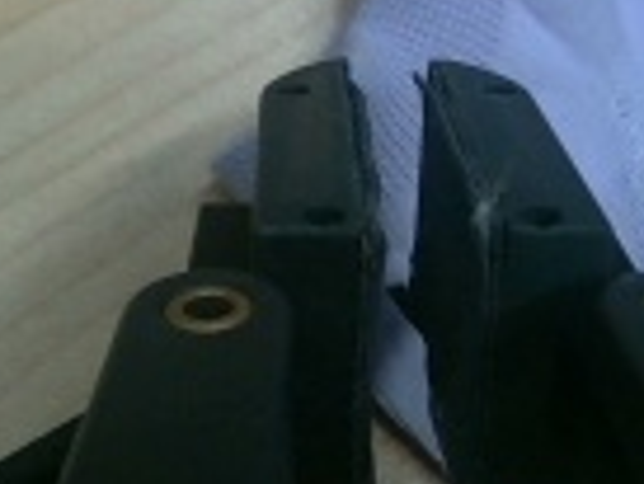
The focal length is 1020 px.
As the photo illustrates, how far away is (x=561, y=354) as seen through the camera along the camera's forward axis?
0.247ft

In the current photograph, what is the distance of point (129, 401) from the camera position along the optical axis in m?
0.06

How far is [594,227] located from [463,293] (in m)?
0.01

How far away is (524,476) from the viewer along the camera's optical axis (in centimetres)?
7.8

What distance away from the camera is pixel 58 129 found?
11.7cm

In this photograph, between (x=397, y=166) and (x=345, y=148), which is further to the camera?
(x=397, y=166)

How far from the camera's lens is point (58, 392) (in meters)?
0.11

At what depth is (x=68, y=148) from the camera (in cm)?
11.7

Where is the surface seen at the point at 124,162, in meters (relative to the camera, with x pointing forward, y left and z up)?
(0.118, 0.023, 0.009)

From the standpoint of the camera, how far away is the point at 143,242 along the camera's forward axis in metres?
0.12

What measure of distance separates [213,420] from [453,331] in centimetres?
2.8

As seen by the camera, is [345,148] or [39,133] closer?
[345,148]

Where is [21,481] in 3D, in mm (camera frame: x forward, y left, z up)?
(67, 19, -15)

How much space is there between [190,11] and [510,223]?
66mm

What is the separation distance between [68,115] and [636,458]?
0.256 feet

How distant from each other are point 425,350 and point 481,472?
1.5cm

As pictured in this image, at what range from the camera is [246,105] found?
0.12 metres

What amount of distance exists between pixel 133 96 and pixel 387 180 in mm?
34

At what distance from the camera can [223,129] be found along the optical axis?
12.2cm

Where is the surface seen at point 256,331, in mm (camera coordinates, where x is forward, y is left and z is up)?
(67, 4, -6)
